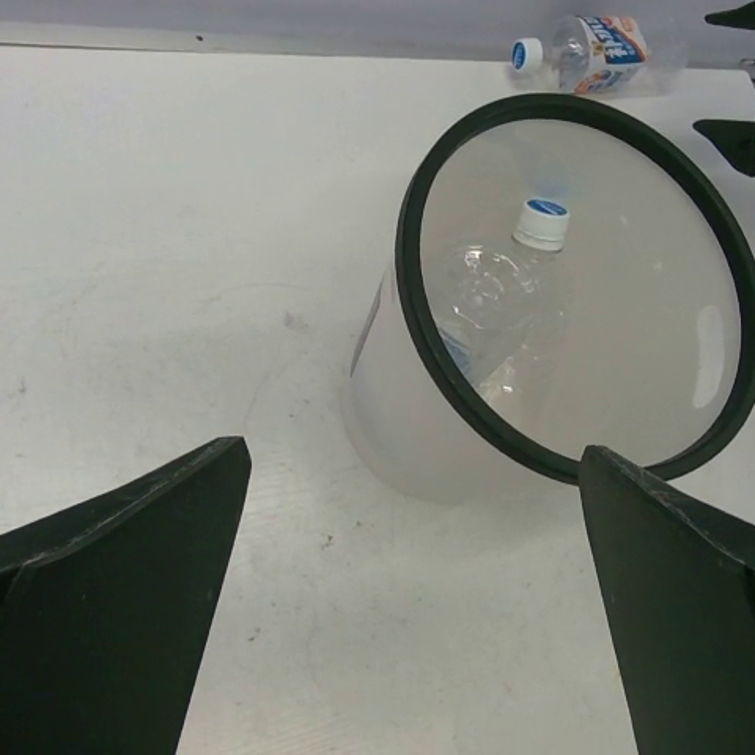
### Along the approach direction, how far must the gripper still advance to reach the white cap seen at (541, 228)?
around 0.221 m

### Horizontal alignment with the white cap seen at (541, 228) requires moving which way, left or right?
right

